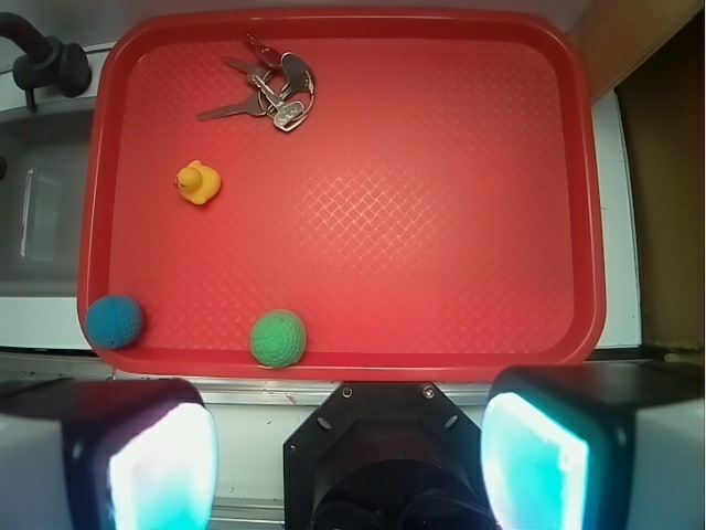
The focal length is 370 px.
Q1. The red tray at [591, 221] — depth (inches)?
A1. 10.8

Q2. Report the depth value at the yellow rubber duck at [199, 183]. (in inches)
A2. 11.2

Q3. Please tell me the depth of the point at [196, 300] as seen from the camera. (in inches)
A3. 11.6

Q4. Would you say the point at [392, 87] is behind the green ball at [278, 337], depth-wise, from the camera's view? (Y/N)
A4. Y.

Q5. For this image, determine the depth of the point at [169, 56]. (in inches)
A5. 12.3

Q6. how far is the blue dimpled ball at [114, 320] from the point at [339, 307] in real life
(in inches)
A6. 6.6

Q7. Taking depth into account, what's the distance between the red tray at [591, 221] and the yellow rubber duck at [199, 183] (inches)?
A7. 12.2

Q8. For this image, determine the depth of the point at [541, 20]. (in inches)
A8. 11.4

